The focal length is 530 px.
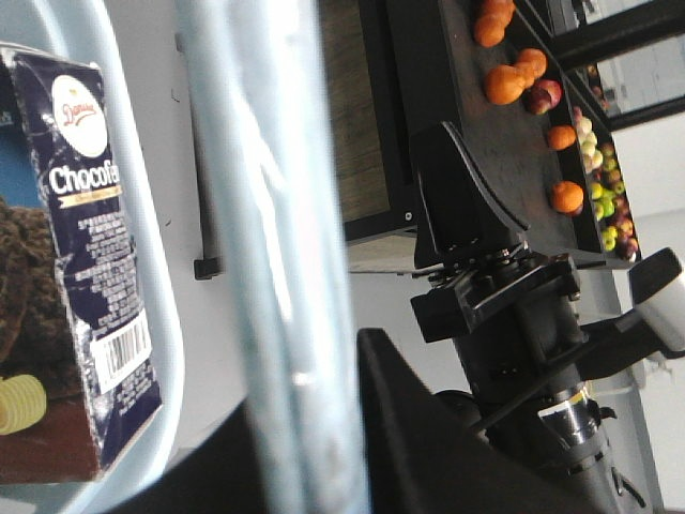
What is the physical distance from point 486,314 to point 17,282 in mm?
174

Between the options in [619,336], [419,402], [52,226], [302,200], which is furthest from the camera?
[619,336]

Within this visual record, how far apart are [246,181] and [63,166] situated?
0.341ft

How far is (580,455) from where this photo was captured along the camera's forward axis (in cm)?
25.4

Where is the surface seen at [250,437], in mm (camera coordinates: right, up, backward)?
(-11, -29, -77)

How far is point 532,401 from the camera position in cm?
25.9

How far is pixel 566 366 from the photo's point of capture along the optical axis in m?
0.252

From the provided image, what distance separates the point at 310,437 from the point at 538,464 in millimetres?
206

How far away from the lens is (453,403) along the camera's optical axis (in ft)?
1.076

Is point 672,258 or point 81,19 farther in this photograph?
point 672,258

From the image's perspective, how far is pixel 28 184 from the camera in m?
0.133

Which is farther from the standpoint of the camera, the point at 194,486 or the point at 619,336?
the point at 619,336

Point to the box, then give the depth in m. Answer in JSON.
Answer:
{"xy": [74, 267], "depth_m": 0.145}

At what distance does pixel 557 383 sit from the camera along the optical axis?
254mm

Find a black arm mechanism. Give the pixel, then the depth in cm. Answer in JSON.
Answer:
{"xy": [502, 299], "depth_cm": 23.6}

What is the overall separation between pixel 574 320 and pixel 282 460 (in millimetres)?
233

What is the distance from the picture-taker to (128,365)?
16.3 centimetres

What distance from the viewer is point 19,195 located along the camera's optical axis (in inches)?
5.29

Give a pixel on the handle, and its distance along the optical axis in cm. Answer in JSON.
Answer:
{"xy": [269, 235], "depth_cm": 5.5}

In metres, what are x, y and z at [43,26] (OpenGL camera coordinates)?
(-0.088, 0.064, -0.165)
